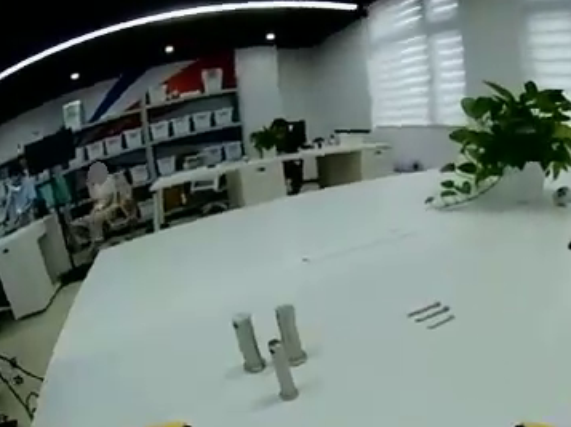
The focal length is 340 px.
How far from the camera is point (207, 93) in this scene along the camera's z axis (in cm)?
498.6

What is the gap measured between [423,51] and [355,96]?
1.52m

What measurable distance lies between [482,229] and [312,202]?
0.56 metres

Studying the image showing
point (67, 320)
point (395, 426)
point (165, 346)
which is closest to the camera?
point (395, 426)

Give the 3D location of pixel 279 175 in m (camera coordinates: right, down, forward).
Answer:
(-0.063, -0.354, 3.114)

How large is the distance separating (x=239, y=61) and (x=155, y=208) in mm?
3232

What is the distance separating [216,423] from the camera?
10.37 inches

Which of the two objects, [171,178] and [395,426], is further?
[171,178]

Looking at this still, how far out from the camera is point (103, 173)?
426.8 centimetres

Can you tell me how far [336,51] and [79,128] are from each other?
4074mm

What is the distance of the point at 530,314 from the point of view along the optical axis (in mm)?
322

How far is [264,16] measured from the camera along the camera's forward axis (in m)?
4.73

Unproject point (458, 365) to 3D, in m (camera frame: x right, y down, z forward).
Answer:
(0.168, 0.146, 0.275)

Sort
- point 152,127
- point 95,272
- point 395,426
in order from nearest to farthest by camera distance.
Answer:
point 395,426 < point 95,272 < point 152,127

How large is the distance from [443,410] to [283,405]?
0.478ft

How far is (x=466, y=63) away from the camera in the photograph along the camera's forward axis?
267.5 centimetres

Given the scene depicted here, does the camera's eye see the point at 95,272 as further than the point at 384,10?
No

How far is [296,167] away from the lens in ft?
13.37

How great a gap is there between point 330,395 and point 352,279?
247 mm

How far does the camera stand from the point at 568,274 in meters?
0.39

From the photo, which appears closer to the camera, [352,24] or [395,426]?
[395,426]

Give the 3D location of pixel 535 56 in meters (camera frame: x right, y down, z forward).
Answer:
(1.835, -1.383, 1.945)

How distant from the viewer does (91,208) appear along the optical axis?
4438 millimetres
